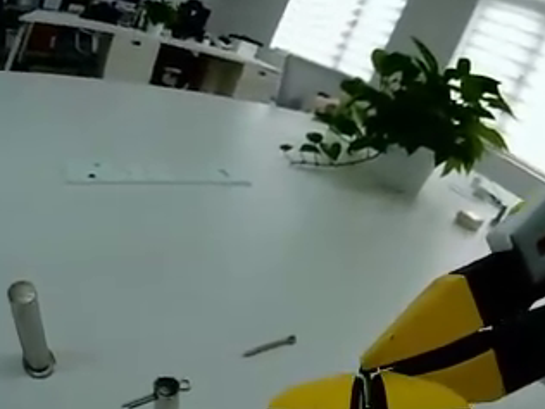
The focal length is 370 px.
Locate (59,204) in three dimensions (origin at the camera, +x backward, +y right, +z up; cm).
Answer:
(-36.5, -24.6, 0.1)

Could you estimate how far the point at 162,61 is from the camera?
383.2 centimetres

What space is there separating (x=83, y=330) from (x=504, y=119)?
2.619 meters

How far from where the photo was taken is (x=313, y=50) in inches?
145.40

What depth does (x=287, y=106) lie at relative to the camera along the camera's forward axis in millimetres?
1691

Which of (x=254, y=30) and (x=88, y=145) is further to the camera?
(x=254, y=30)

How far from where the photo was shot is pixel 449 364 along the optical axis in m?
0.106

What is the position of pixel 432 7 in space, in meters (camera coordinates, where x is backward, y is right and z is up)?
(-2.499, 1.228, 1.665)

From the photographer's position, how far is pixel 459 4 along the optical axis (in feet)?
7.580

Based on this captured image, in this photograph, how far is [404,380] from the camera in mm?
97

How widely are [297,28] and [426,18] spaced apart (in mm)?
1764

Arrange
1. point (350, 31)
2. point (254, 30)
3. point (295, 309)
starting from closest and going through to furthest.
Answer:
point (295, 309) → point (350, 31) → point (254, 30)

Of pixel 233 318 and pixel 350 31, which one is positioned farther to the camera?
pixel 350 31

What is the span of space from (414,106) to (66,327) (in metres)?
0.773

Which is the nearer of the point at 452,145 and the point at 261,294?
the point at 261,294

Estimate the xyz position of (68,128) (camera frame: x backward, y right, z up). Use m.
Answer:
(-0.548, -0.359, 0.127)

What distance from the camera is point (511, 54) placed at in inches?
80.26

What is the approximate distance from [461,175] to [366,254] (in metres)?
1.182

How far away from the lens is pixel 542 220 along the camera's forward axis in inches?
4.02

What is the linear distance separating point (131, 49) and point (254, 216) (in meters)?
2.662

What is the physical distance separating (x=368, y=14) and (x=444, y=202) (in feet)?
9.642

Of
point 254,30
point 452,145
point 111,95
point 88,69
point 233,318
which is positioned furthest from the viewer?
point 254,30

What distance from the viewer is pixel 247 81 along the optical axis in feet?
10.474
